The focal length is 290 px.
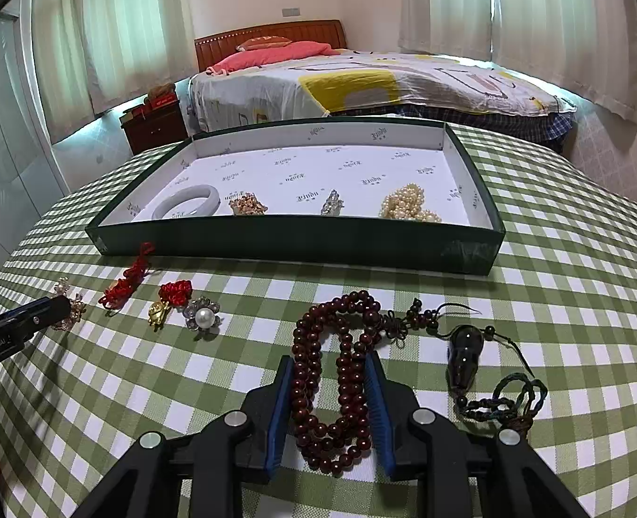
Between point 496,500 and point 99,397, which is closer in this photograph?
point 496,500

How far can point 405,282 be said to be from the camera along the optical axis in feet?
0.531

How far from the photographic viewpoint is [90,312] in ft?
0.572

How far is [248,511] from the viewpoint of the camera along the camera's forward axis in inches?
3.13

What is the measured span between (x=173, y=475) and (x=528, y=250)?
0.783 feet

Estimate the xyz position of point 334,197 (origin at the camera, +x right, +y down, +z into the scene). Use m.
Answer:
(0.012, -0.048, 0.221)

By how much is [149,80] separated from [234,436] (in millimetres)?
2601

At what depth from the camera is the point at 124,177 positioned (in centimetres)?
40.9

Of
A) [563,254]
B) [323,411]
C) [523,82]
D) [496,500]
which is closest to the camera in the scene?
[496,500]

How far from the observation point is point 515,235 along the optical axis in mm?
185

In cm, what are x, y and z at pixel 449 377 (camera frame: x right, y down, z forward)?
(6.0, 5.3, 11.4)

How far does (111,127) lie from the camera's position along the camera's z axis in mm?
1774

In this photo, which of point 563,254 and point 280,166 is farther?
point 280,166

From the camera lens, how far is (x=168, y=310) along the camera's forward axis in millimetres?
165

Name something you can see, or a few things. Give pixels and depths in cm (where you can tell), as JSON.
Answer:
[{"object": "tray", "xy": [297, 245], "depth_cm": 17.3}, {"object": "white bangle", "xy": [189, 202]}, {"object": "bead strand", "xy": [335, 384]}]

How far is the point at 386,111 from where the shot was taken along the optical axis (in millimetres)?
563

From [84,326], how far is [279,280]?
6.38 inches

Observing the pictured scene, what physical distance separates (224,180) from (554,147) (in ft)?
5.049
